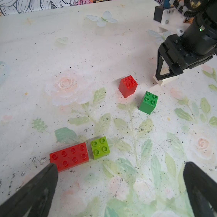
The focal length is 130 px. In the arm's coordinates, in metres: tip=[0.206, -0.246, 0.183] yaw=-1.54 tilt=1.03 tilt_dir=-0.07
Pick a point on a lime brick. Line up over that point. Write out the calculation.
Lime brick: at (100, 148)
Going straight down, the gripper lands at: (107, 178)
Error right in the picture ≈ -0.018 m
Error up in the picture ≈ 0.046 m
Picture right, in the arm's axes = (cos(yaw), sin(yaw)) = (cos(-1.54), sin(-1.54)) = (0.031, -1.000)
Picture up, in the arm's axes = (-sin(yaw), cos(yaw)) = (1.000, 0.031)
Move = error right · picture right + error up · picture up = -0.018 · (0.031, -1.000) + 0.046 · (1.000, 0.031) = (0.045, 0.019) m
New position = tip + move = (0.206, -0.246) + (0.045, 0.019) = (0.251, -0.227) m
Distance to move = √(0.045² + 0.019²) = 0.049 m
Lined up before moving (within 0.02 m)? 0.049 ≥ 0.02, so no
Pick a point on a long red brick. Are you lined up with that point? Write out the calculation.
Long red brick: at (69, 156)
Going straight down, the gripper lands at: (107, 178)
Error right in the picture ≈ -0.071 m
Error up in the picture ≈ 0.030 m
Picture right, in the arm's axes = (cos(yaw), sin(yaw)) = (cos(-1.54), sin(-1.54)) = (0.031, -1.000)
Picture up, in the arm's axes = (-sin(yaw), cos(yaw)) = (1.000, 0.031)
Move = error right · picture right + error up · picture up = -0.071 · (0.031, -1.000) + 0.030 · (1.000, 0.031) = (0.028, 0.072) m
New position = tip + move = (0.206, -0.246) + (0.028, 0.072) = (0.234, -0.174) m
Distance to move = √(0.028² + 0.072²) = 0.077 m
Lined up (within 0.02 m)? 0.077 ≥ 0.02, so no
